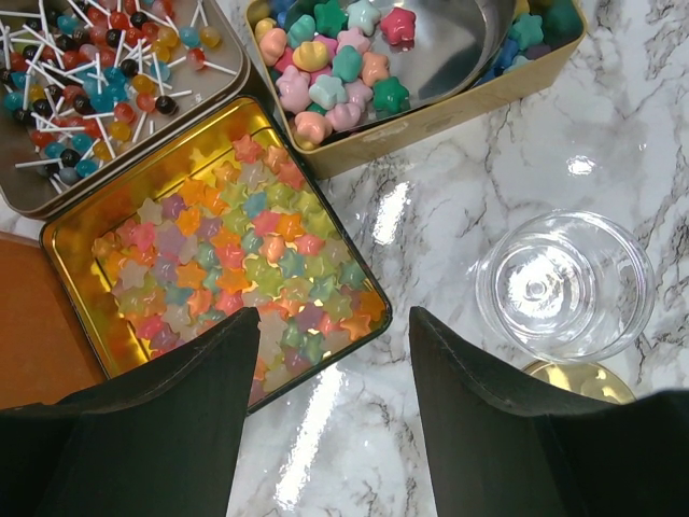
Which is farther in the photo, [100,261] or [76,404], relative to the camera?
[100,261]

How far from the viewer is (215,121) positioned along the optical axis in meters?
0.27

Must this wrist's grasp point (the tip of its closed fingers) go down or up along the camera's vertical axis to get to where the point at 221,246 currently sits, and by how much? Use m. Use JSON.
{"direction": "up", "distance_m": 0.031}

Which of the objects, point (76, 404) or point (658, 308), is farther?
point (658, 308)

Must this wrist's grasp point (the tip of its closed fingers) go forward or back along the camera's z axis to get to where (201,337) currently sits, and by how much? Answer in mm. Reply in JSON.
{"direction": "back", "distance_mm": 38}

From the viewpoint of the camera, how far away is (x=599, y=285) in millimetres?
276

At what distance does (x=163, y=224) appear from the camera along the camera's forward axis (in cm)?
30.5

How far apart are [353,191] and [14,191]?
0.23 m

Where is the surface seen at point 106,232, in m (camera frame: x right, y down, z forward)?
(-0.180, -0.024, 0.312)

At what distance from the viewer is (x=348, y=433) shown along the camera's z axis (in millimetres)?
285

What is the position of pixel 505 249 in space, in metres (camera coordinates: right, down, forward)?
(0.106, -0.010, 0.282)

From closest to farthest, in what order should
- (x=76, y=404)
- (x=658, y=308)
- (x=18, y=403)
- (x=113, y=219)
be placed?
1. (x=76, y=404)
2. (x=18, y=403)
3. (x=658, y=308)
4. (x=113, y=219)

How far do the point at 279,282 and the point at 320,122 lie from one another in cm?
10.9

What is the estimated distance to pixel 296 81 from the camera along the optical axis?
0.879ft

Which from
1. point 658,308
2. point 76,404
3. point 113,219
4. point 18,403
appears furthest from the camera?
point 113,219

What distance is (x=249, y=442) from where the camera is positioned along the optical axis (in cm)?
29.2

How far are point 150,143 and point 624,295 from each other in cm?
32.1

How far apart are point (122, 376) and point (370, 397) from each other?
0.717 ft

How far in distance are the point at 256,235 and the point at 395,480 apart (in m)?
0.19

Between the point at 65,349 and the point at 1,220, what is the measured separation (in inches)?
6.70

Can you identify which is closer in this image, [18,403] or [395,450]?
[18,403]

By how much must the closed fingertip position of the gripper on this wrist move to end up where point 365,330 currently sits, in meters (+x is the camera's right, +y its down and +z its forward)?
(0.018, 0.025, 0.128)

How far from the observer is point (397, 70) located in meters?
0.29

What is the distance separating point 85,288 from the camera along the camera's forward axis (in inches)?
11.17

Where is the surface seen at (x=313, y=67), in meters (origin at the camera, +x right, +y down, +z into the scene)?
(-0.022, -0.128, 0.273)

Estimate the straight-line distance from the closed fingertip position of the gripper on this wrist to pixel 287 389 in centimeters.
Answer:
11.3

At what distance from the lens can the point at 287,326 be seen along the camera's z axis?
0.931 ft
